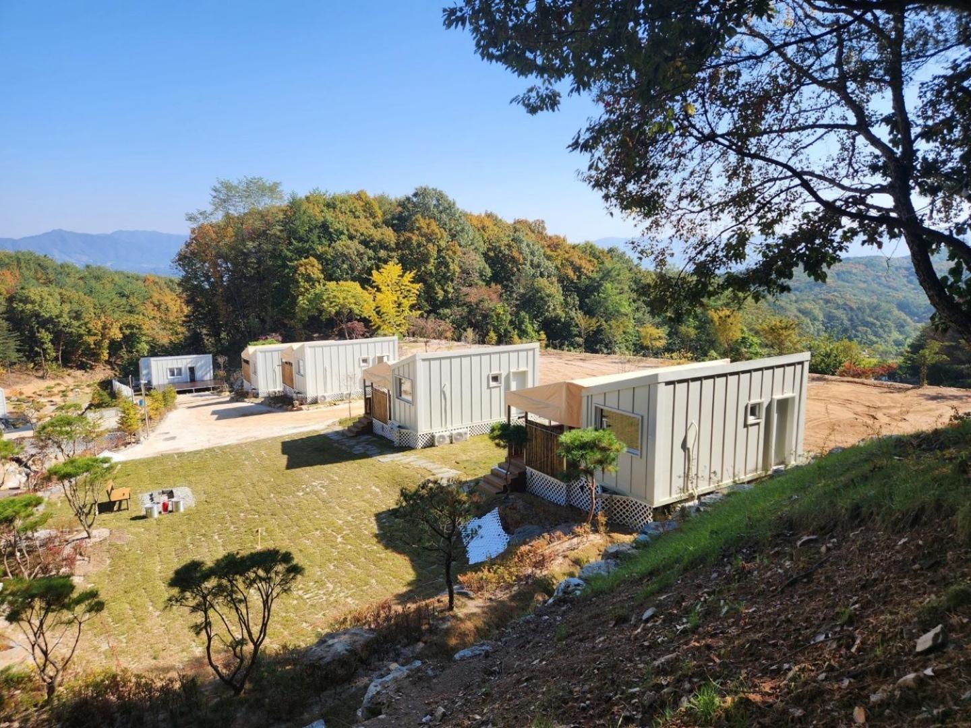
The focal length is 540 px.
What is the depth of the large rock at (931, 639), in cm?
278.7
